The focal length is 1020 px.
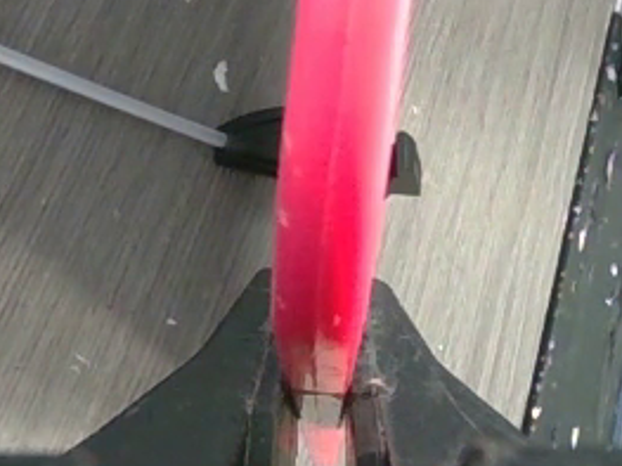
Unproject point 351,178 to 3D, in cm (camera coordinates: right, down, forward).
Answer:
(0.4, -0.5, 9.0)

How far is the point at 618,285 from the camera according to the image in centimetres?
48.6

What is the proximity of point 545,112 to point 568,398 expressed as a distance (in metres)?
0.128

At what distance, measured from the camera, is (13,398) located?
0.892 feet

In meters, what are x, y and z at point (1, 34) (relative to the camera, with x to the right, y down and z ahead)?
(-0.086, -0.055, 0.282)

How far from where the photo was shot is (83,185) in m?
0.294

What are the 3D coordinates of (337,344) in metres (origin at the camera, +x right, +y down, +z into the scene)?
(0.003, 0.011, 0.099)

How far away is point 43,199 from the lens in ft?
0.935

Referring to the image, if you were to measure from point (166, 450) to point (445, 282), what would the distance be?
32.3 cm

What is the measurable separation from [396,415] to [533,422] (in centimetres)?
34.8

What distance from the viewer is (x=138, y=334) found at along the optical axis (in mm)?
301

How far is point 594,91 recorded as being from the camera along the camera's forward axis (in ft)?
1.636

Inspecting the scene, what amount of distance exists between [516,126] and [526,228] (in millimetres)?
45

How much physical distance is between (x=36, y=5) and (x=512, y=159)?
0.227 m

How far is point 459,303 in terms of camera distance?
405 millimetres

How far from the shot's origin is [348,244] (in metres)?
0.093

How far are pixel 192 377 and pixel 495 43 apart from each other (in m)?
0.369

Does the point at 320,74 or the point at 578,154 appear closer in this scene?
the point at 320,74

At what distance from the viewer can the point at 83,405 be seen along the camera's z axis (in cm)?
28.6
